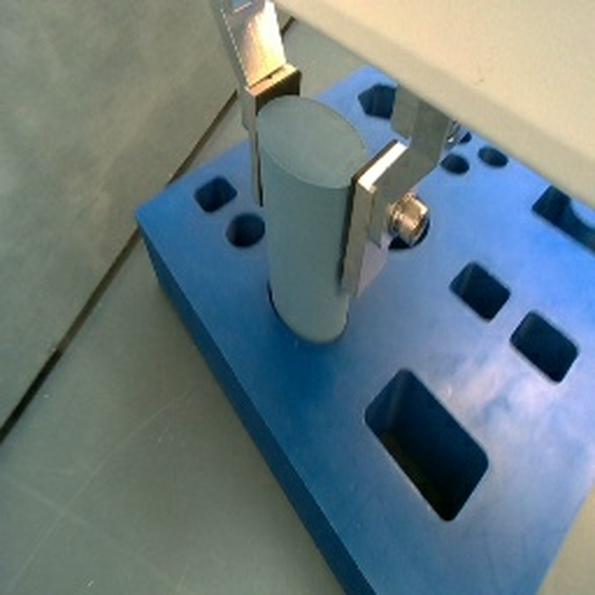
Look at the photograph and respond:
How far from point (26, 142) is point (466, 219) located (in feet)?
0.897

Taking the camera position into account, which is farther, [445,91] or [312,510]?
[312,510]

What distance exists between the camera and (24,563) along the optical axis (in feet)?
0.568

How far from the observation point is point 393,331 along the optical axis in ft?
0.545

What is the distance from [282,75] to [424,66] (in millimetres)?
75

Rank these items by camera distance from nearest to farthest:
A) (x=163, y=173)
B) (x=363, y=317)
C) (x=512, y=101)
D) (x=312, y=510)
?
(x=512, y=101) → (x=312, y=510) → (x=363, y=317) → (x=163, y=173)

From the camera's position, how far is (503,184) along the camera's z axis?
210 mm

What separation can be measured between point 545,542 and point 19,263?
282mm

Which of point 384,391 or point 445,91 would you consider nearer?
point 445,91

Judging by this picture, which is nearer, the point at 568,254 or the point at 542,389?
the point at 542,389

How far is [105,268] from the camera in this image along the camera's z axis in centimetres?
25.6

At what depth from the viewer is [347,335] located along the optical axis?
0.547ft

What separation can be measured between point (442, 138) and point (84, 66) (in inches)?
11.02

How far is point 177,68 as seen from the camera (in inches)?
12.87

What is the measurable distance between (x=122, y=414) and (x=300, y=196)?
15.5cm

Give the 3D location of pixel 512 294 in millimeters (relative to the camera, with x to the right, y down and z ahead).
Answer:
(109, -2, 177)

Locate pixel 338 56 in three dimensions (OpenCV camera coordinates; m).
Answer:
(0.055, -0.210, 0.416)

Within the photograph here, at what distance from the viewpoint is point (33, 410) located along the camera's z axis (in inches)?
8.38

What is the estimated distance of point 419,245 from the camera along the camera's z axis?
0.626 feet

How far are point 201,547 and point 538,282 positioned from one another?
0.629 ft

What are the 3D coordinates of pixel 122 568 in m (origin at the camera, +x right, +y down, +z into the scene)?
(-0.080, 0.095, 0.171)

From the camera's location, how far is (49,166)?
24.2cm

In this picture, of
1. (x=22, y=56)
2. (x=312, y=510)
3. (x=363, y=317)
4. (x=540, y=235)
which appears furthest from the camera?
(x=22, y=56)
